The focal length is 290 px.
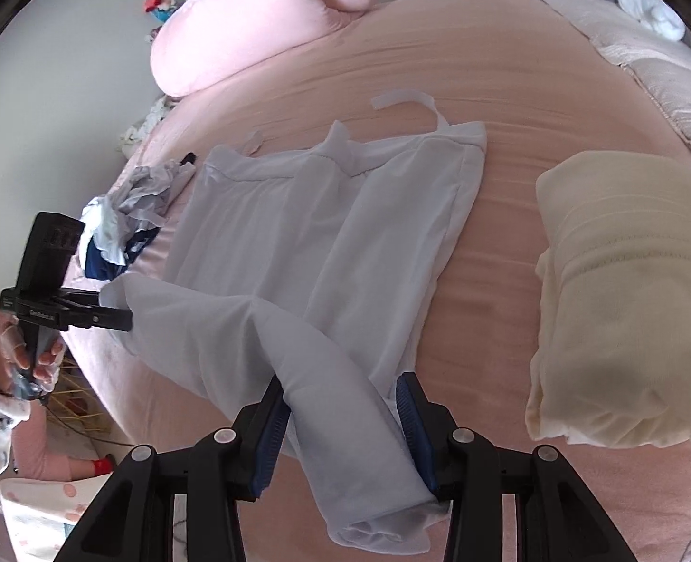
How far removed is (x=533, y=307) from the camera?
0.15 meters

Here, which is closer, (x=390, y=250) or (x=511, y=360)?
(x=511, y=360)

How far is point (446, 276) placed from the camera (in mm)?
181

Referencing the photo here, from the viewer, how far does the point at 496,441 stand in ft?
0.40

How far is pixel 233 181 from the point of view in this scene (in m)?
0.32

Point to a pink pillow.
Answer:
[252, 33]

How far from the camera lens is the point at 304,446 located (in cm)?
9.2

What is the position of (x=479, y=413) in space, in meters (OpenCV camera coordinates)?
(0.072, 0.070, 0.134)

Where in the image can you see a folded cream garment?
(632, 296)

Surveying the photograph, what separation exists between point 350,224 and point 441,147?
10.3cm

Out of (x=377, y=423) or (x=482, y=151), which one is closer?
(x=377, y=423)

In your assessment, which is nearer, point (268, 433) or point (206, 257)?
point (268, 433)

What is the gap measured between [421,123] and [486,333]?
0.23m

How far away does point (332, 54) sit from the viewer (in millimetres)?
502

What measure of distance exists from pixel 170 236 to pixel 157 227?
5.6 cm

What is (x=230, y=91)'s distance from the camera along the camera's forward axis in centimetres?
67.0

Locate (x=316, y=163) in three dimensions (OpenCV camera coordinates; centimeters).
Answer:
(-2.6, -10.8, 25.3)

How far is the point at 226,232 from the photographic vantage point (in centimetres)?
28.9

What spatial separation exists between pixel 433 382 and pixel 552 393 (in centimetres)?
7.8
